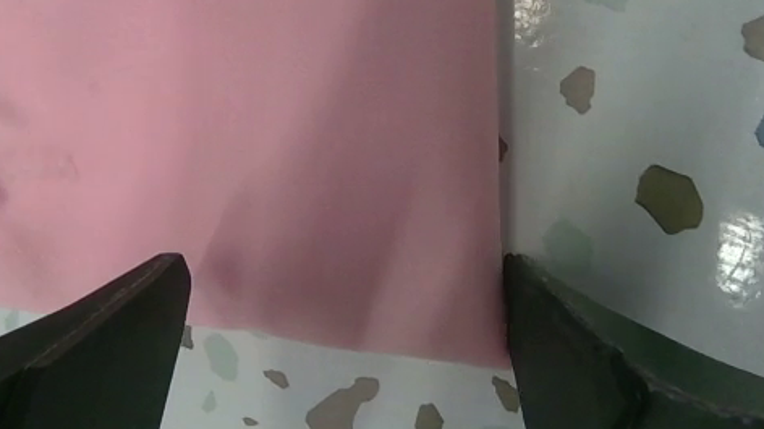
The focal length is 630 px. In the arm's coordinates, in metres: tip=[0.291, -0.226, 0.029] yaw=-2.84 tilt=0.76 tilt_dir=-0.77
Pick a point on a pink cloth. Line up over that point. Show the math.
Pink cloth: at (170, 8)
Spot straight below the gripper: (364, 252)
Gap right in the picture ≈ -0.056 m
Gap up in the picture ≈ 0.060 m
Picture right, in the arm's axes = (cos(yaw), sin(yaw)) = (cos(-2.84), sin(-2.84)) = (-0.955, -0.297)
Picture up, in the arm's axes = (-sin(yaw), cos(yaw)) = (0.297, -0.955)
Move = gap right × picture right + gap up × picture up = -0.056 × (-0.955, -0.297) + 0.060 × (0.297, -0.955) = (0.071, -0.041) m
Target = tip + move = (0.291, -0.226) + (0.071, -0.041) = (0.362, -0.267) m
Length of the move = √(0.071² + (-0.041)²) = 0.082 m
Lined up before moving (within 0.02 m)? 0.082 ≥ 0.02, so no
